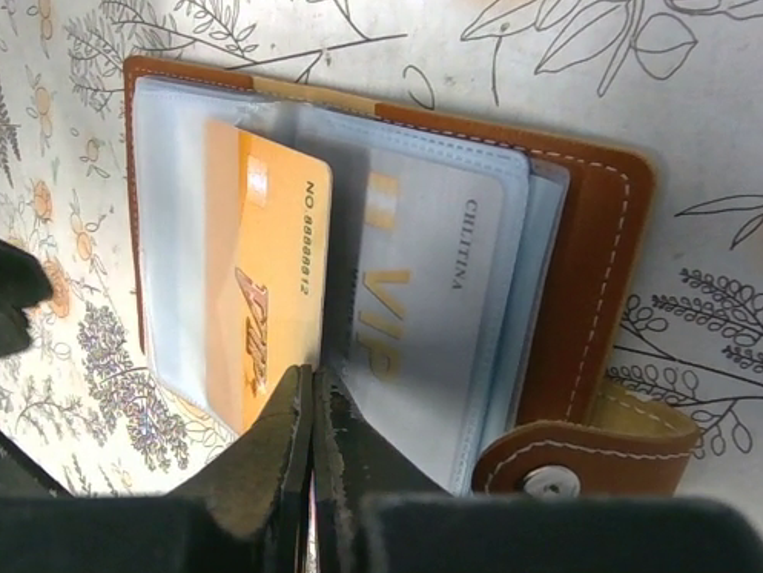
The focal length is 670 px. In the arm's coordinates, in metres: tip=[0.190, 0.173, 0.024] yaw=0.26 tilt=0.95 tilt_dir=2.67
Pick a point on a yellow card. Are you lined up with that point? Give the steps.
Yellow card: pixel (272, 281)
Spot straight below the gripper: (376, 353)
Error right in the picture ≈ -0.019 m
Error up in the picture ≈ 0.018 m
Picture right, in the arm's axes = (cos(yaw), sin(yaw)) = (cos(0.26), sin(0.26)) = (0.966, 0.257)
Picture up, in the arm's axes = (-sin(yaw), cos(yaw)) = (-0.257, 0.966)
Move = error right · picture right + error up · picture up = -0.019 · (0.966, 0.257) + 0.018 · (-0.257, 0.966) = (-0.023, 0.013) m
Goal = tip + move = (0.190, 0.173) + (-0.023, 0.013) = (0.167, 0.186) m
Length of the move = √((-0.023)² + 0.013²) = 0.026 m
Lined up (within 0.02 m)? 0.026 ≥ 0.02, so no
